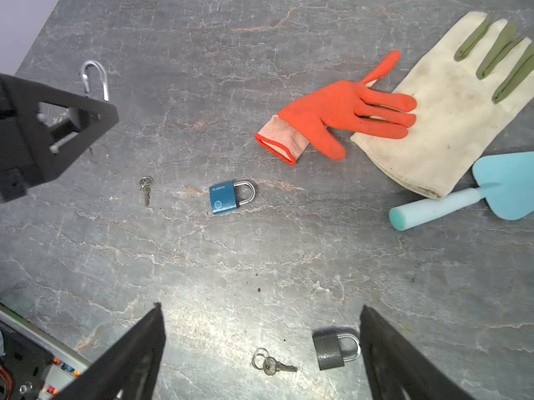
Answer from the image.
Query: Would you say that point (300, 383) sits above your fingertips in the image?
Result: no
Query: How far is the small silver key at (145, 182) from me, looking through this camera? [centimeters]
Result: 34.2 cm
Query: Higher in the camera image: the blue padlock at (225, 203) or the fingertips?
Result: the blue padlock at (225, 203)
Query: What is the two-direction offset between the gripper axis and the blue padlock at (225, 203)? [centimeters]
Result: left by 4.5 cm; down by 6.0 cm
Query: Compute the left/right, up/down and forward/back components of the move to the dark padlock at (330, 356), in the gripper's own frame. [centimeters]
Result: right by 7.8 cm; down by 17.5 cm; forward by 8.3 cm
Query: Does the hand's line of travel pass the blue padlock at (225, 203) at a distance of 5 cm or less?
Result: no
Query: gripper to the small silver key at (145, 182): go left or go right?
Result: left
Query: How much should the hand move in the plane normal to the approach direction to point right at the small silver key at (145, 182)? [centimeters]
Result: left by 17.3 cm; down by 5.4 cm
